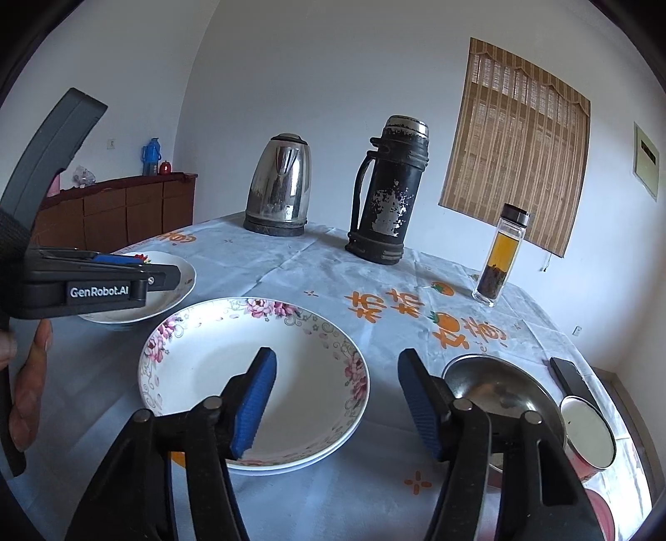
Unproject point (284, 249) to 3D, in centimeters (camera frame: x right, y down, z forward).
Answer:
(-10.5, -7.7, 51.4)

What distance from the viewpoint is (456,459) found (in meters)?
0.05

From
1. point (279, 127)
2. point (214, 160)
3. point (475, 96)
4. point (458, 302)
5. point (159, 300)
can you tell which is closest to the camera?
point (159, 300)

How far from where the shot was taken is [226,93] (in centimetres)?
167.1

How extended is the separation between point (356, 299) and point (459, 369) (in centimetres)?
21.0

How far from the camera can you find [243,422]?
2.78 inches

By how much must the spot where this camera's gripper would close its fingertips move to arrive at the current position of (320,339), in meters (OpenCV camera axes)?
(-0.015, 0.013, 0.107)

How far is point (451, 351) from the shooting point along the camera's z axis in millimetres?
302

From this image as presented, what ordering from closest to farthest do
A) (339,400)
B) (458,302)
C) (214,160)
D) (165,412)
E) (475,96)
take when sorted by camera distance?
1. (165,412)
2. (339,400)
3. (458,302)
4. (475,96)
5. (214,160)

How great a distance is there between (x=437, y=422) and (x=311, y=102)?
209.3 cm

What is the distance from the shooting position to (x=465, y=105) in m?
1.32

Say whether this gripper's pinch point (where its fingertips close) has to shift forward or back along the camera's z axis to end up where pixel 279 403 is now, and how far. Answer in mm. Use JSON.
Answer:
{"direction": "forward", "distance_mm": 54}

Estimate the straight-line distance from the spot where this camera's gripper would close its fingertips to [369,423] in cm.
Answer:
9.7

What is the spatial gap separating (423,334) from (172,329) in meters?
0.29

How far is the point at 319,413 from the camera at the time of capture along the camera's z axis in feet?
0.59

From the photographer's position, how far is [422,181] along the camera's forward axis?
1622 mm

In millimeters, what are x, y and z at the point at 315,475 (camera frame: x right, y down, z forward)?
(-14, 126, 136)

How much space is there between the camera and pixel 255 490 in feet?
0.38

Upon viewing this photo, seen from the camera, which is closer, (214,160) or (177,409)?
(177,409)

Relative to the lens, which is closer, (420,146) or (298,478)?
(298,478)

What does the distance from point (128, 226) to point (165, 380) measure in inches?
81.31

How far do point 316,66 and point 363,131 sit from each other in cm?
70.6

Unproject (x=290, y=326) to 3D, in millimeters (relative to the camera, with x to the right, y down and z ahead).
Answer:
(-45, 40, 248)

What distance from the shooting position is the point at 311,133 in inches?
65.71

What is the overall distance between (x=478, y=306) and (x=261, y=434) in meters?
0.47

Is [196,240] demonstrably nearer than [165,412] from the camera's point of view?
No

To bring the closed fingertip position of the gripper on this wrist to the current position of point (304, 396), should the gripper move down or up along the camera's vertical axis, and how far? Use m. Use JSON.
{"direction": "down", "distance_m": 0.053}
